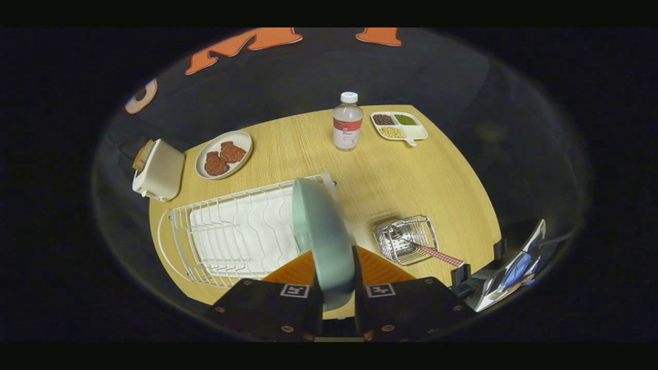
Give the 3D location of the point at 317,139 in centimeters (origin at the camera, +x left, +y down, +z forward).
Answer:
(2.9, -15.5, 45.3)

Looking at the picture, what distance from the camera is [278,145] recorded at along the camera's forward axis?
1.467 ft

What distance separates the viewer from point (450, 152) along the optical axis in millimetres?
438

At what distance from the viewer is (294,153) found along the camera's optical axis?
435 mm

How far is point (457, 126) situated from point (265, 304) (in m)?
0.956

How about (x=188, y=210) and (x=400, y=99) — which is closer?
(x=188, y=210)

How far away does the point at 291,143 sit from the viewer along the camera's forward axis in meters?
0.450

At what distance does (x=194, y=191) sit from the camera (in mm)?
395

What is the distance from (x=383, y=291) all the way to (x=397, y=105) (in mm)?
631

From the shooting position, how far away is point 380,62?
372 mm

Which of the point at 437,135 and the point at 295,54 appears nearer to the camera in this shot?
the point at 295,54

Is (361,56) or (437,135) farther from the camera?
(437,135)

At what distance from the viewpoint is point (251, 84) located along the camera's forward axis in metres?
0.362

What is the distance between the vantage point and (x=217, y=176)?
15.38 inches

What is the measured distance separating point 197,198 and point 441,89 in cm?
93.7

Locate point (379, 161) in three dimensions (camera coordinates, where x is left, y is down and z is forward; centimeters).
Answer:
(-12.9, -9.1, 42.4)

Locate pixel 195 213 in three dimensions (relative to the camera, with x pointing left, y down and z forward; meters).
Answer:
(0.379, 0.046, 0.372)

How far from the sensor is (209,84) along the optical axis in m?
0.295

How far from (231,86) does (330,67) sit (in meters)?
0.287

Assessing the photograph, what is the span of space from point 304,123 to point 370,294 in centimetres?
49.3

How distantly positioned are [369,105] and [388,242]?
44.9 centimetres
